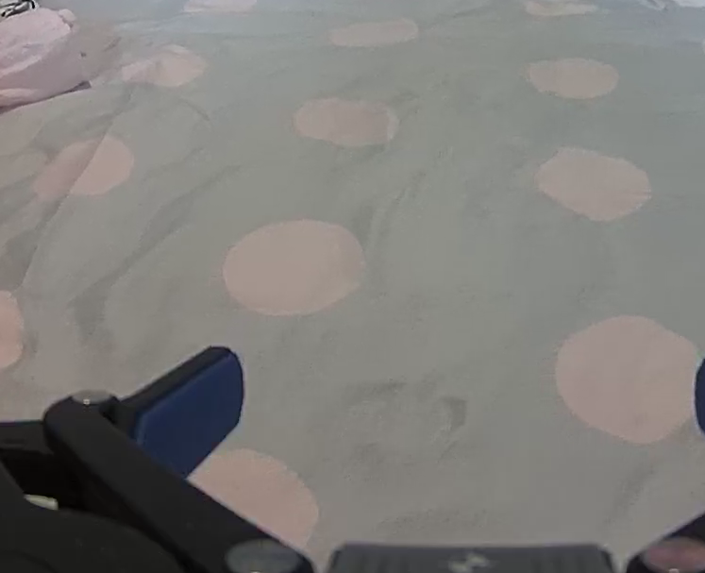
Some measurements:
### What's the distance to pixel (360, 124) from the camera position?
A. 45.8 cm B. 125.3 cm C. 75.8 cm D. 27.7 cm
A. 45.8 cm

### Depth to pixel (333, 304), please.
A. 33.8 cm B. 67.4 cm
A. 33.8 cm

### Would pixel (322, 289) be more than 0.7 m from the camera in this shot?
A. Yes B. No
B. No

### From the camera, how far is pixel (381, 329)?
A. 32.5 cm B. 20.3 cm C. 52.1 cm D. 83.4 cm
A. 32.5 cm

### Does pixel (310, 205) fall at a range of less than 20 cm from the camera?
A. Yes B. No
B. No

